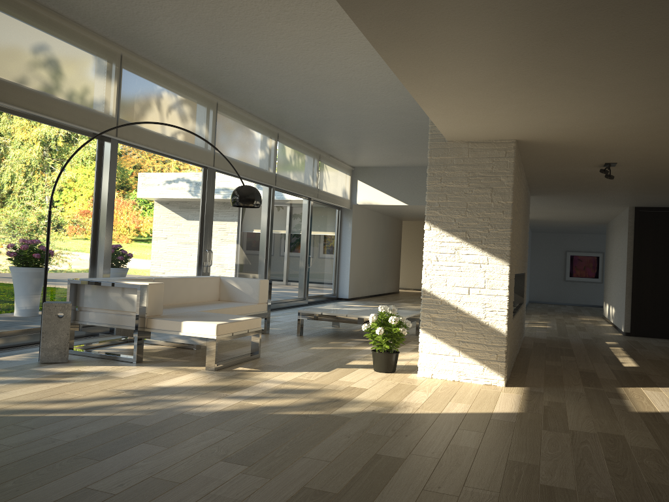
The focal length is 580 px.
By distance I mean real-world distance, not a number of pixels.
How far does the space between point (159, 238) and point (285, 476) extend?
4954 millimetres

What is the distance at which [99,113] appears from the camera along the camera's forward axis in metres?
5.85

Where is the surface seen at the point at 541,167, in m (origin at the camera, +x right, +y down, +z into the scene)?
(2.06, -0.76, 5.76)

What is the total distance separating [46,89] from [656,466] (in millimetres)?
5410

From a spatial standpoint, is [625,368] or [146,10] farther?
[625,368]

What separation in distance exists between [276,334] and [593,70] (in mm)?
4833

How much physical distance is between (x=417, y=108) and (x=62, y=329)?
534 cm

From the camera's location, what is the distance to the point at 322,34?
550cm

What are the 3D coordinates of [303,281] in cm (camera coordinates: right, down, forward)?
(-60, 74, 1126)

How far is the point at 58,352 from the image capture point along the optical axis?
15.0 ft

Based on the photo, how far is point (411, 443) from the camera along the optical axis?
3.01m

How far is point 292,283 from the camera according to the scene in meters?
10.8

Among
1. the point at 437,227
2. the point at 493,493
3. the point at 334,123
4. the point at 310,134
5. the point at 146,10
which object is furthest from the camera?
the point at 310,134

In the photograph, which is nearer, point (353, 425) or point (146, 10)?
point (353, 425)

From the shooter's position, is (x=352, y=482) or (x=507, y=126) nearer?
(x=352, y=482)

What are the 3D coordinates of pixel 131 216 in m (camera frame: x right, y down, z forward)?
(-2.26, -0.30, 6.45)

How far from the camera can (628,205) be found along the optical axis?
8636 millimetres

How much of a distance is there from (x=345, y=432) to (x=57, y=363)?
8.72 ft

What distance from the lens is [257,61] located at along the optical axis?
6353mm

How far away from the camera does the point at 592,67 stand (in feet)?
9.48

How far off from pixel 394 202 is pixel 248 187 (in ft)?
26.1

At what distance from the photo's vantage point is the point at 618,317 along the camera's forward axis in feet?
31.3

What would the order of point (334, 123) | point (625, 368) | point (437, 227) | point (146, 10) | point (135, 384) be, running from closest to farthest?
point (135, 384)
point (437, 227)
point (146, 10)
point (625, 368)
point (334, 123)
